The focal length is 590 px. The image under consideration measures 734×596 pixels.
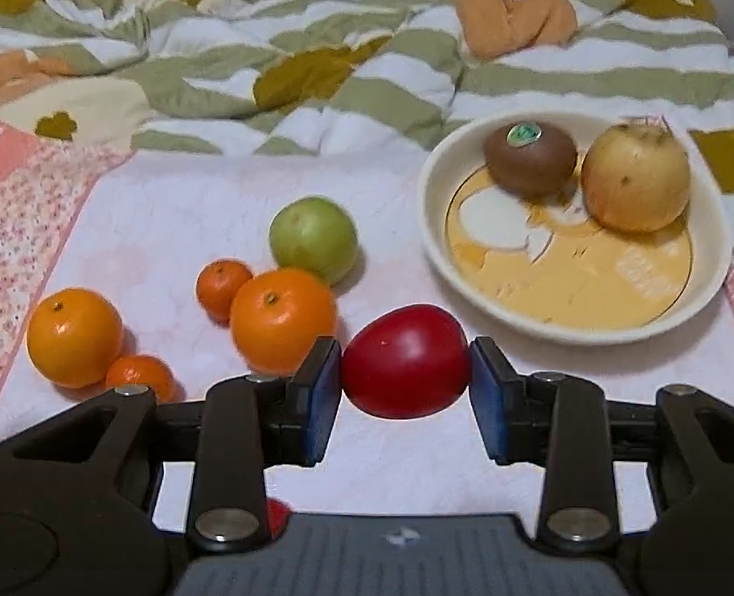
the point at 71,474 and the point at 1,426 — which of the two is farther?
the point at 1,426

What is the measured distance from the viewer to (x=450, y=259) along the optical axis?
353mm

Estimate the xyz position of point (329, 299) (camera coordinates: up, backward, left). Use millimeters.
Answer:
(-1, -316, 20)

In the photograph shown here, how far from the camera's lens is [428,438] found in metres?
0.301

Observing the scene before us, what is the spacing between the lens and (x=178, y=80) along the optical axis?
815 millimetres

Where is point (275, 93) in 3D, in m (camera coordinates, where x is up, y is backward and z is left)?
(0.279, -0.789, 0.129)

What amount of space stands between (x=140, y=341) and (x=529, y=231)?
25.2 centimetres

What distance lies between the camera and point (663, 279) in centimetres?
34.0

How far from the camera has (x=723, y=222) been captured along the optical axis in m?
0.328

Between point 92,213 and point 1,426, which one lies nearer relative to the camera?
point 1,426

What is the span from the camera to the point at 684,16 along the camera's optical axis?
88.6 cm

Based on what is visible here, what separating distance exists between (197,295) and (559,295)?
0.694 ft

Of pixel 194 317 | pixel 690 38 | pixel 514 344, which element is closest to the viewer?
pixel 514 344

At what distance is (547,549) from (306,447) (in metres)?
0.052

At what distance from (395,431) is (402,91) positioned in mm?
538

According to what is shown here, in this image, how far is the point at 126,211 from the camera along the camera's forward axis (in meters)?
0.419

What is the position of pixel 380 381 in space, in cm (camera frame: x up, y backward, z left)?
(-1.9, -13.8, -0.3)

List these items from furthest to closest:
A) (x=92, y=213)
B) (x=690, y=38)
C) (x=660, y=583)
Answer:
(x=690, y=38) → (x=92, y=213) → (x=660, y=583)

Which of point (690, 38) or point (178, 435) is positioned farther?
point (690, 38)

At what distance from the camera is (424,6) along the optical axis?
0.921 meters

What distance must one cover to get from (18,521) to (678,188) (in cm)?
36.8

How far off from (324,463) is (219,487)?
9.23 inches

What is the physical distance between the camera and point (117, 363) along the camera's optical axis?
30.3cm
